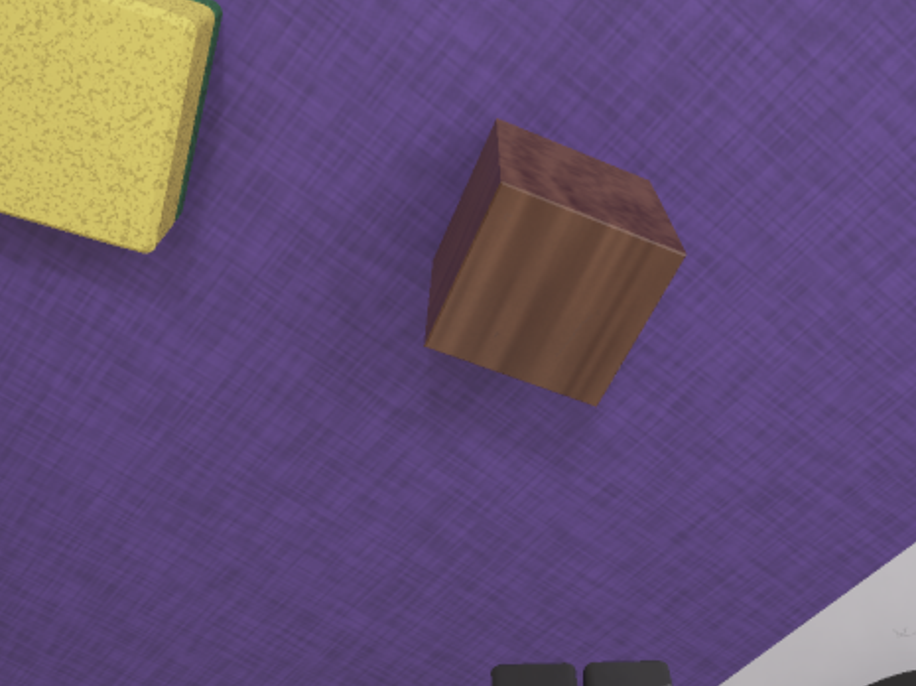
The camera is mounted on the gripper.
What lateral correction lines the TCP up with the sponge at column 24, row 73?
11.4 cm left.
The spot at pixel column 62, row 75: how do the jaws need to move on all three axes to get there?
10.6 cm left, 4.2 cm up, 12.3 cm forward.
What's the spacing between the jaw tips and the block at column 550, row 265?
Approximately 10.2 cm.
Which way is the spot at pixel column 773, row 430 from the gripper, left or right?
Right.
Is the gripper going to be short of the sponge at column 24, row 73 even after moving 30 cm in the direction it points? Return a boolean.
False
